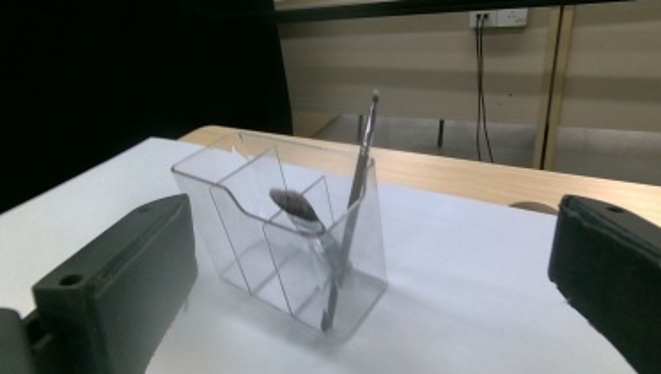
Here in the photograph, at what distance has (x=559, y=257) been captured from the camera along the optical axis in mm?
86

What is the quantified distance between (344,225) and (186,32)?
1.291m

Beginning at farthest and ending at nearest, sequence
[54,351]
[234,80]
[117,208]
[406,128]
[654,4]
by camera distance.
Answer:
[406,128] → [234,80] → [654,4] → [117,208] → [54,351]

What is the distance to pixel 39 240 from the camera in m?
0.401

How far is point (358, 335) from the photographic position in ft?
0.787

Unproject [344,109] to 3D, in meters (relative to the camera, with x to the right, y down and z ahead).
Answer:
(0.064, -0.346, 1.708)

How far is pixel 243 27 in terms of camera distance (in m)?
1.263

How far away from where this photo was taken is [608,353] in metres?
0.202

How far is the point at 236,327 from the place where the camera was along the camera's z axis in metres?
0.263

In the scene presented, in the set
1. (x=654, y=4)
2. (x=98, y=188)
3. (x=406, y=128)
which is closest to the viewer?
(x=98, y=188)

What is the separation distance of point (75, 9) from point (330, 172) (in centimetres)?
103.3

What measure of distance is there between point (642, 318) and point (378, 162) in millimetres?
403

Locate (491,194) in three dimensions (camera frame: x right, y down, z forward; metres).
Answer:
(0.160, 0.007, 0.377)

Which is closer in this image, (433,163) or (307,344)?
(307,344)

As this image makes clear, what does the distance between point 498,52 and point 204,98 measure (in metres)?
1.031

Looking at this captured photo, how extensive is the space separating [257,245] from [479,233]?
17.4 cm

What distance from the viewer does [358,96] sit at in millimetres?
1638

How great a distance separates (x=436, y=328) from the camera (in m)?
0.234

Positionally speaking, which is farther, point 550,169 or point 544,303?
point 550,169

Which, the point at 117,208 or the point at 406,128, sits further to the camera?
the point at 406,128

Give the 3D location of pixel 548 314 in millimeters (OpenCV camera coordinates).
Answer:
(131, 77, 229)

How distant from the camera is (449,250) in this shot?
289 mm

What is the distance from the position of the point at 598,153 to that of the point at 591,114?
41.7cm
